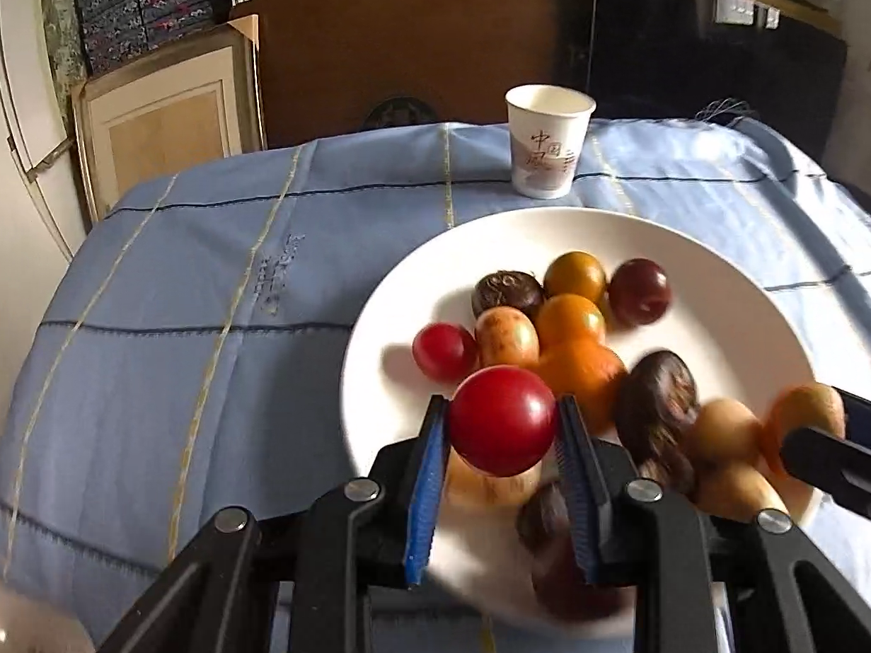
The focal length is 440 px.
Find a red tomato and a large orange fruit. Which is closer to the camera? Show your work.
Red tomato: pixel (501, 412), depth: about 10.8 cm
Large orange fruit: pixel (587, 371), depth: about 18.0 cm
Depths: 10.8 < 18.0
Closer: red tomato
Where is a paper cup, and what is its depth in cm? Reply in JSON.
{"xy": [548, 118], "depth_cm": 30.9}
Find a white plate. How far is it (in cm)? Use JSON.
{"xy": [741, 351], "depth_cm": 24.4}
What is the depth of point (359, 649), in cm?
4.3
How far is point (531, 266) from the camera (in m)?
0.287
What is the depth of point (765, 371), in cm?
22.7
